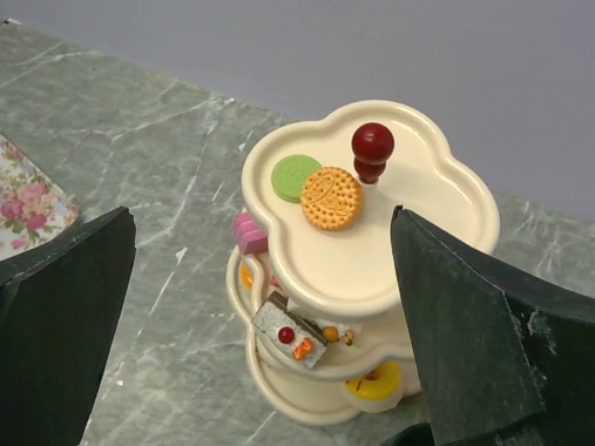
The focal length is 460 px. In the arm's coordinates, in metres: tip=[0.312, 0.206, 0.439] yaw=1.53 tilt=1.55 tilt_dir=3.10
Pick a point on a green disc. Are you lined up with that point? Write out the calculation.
Green disc: at (291, 170)
Where the gripper would land if it went straight down: (248, 433)
Offset right in the image ≈ 0.025 m
Offset up in the image ≈ 0.158 m
Image right, in the arm's axes = (cos(yaw), sin(yaw)) = (cos(1.53), sin(1.53)) = (0.041, 0.999)
Image up, in the arm's axes = (-sin(yaw), cos(yaw)) = (-0.999, 0.041)
Move = offset right · image right + offset up · image up = 0.025 · (0.041, 0.999) + 0.158 · (-0.999, 0.041) = (-0.157, 0.031) m
Target = tip + move = (0.312, 0.206) + (-0.157, 0.031) = (0.155, 0.237) m
Length of the move = √((-0.157)² + 0.031²) = 0.160 m
Lined up (within 0.02 m)? 0.160 ≥ 0.02, so no
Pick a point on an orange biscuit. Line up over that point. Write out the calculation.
Orange biscuit: at (331, 193)
Where the gripper would land if it went straight down: (248, 433)
Offset right in the image ≈ 0.054 m
Offset up in the image ≈ 0.124 m
Image right, in the arm's axes = (cos(yaw), sin(yaw)) = (cos(1.53), sin(1.53)) = (0.041, 0.999)
Image up, in the arm's axes = (-sin(yaw), cos(yaw)) = (-0.999, 0.041)
Move = offset right · image right + offset up · image up = 0.054 · (0.041, 0.999) + 0.124 · (-0.999, 0.041) = (-0.122, 0.059) m
Target = tip + move = (0.312, 0.206) + (-0.122, 0.059) = (0.190, 0.265) m
Length of the move = √((-0.122)² + 0.059²) = 0.136 m
Lined up to begin with (within 0.02 m)? 0.136 ≥ 0.02, so no
